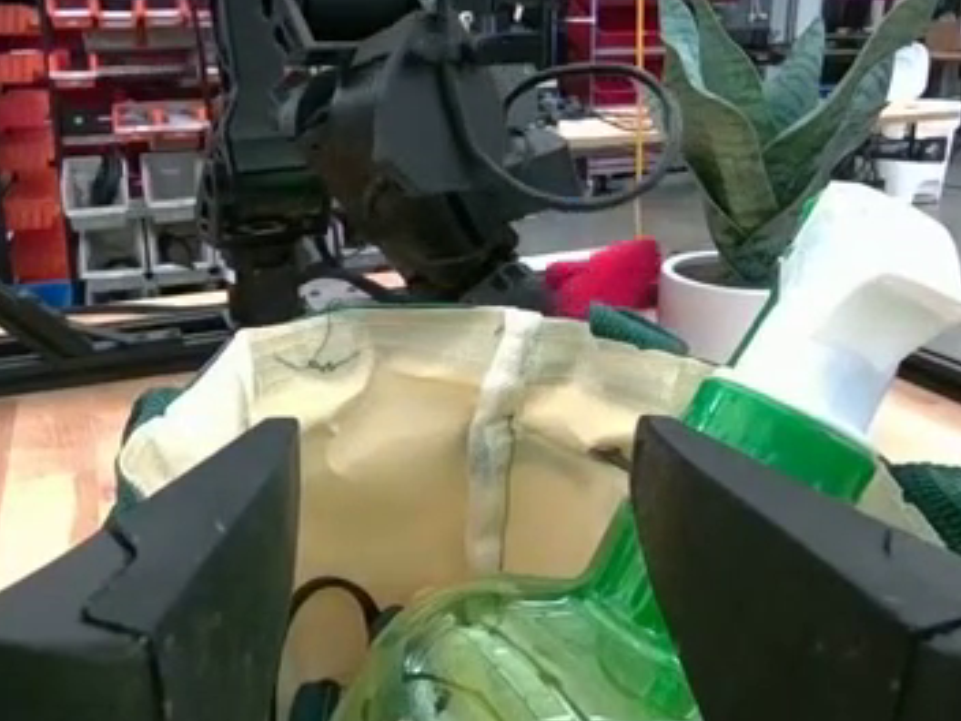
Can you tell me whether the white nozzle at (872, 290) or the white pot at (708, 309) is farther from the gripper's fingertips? The white pot
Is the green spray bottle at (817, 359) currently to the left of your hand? No
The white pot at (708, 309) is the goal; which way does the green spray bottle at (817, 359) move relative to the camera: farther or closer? Farther
